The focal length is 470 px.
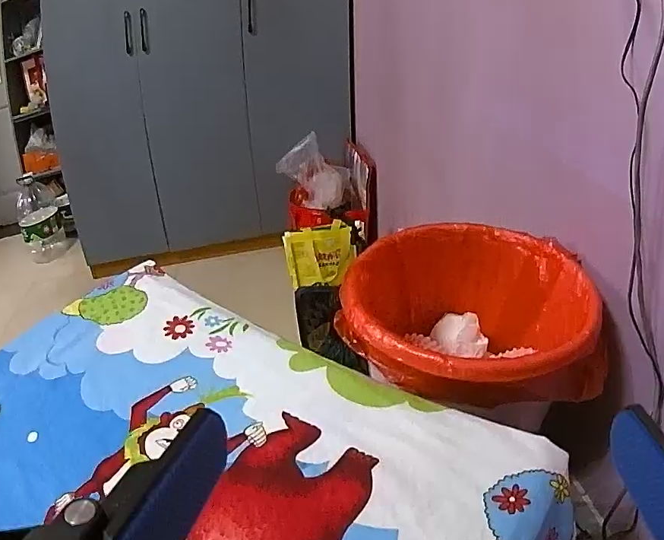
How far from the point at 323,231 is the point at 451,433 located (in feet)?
3.387

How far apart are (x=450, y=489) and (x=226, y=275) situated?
1596mm

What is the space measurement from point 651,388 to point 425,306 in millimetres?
296

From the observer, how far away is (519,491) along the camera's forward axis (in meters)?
0.279

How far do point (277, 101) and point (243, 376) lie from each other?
147.2 cm

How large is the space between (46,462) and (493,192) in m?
0.695

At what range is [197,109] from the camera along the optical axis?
5.402ft

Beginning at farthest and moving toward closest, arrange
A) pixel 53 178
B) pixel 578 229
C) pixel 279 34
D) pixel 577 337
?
1. pixel 53 178
2. pixel 279 34
3. pixel 578 229
4. pixel 577 337

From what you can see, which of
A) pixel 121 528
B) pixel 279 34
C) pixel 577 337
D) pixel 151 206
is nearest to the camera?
pixel 121 528

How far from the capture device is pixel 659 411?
1.224 feet

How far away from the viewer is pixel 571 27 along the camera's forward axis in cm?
42.5

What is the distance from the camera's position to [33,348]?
479 millimetres

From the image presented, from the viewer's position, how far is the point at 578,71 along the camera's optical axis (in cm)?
43.2

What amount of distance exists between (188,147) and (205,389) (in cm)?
149.2

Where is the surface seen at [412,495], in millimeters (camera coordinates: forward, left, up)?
(292, -50, -155)

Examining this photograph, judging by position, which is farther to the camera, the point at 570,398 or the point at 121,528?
the point at 570,398

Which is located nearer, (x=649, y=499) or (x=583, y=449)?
(x=649, y=499)

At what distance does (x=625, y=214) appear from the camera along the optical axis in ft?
1.312

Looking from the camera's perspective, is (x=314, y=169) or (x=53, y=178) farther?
(x=53, y=178)

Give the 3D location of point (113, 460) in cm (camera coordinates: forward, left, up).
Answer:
(33.9, 18.9, -15.4)

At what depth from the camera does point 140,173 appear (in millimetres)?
1720

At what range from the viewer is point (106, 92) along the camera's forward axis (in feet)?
5.048

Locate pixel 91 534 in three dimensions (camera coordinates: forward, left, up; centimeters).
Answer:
(6.5, 4.5, -4.5)
